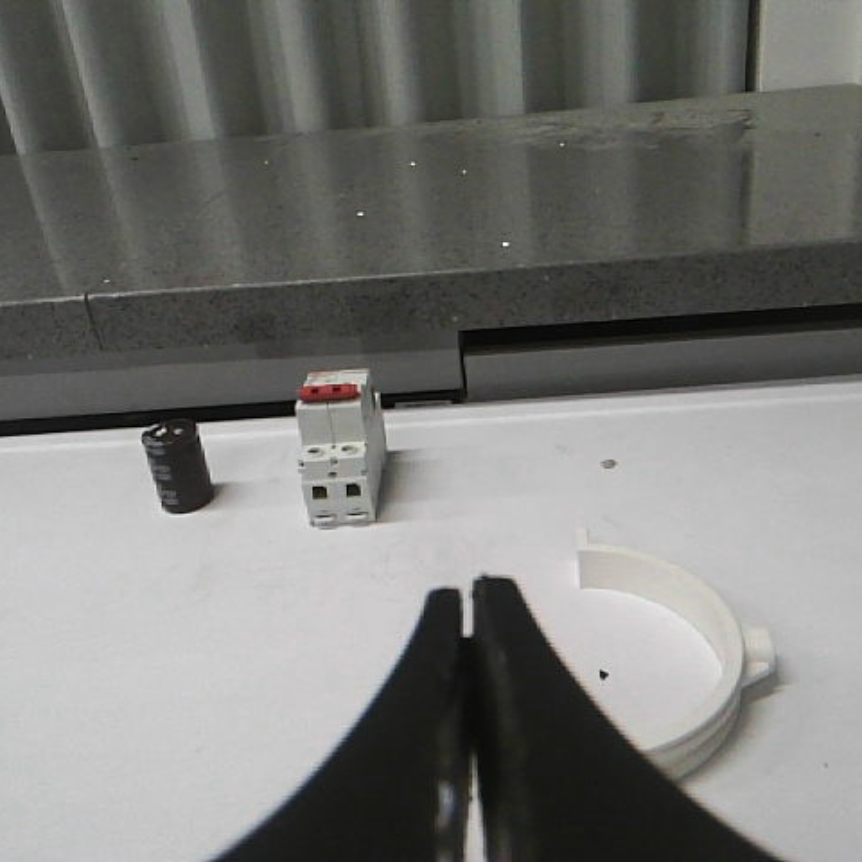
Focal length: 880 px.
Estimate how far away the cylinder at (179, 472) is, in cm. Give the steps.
Actual size ≈ 5.2 cm
Edges: (166, 422), (190, 510)
Size in the image = sqrt((190 - 166)^2 + (510 - 422)^2) = 91 px
Depth = focal length * actual size / size in the image = 880 * 5.2 / 91 = 50.3 cm
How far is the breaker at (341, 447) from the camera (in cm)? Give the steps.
Actual size ≈ 8.3 cm
Edges: (339, 370), (344, 523)
Size in the image = sqrt((344 - 339)^2 + (523 - 370)^2) = 153 px
Depth = focal length * actual size / size in the image = 880 * 8.3 / 153 = 47.7 cm
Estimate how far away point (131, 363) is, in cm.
59.1
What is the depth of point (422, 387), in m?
0.595
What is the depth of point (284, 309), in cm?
55.3
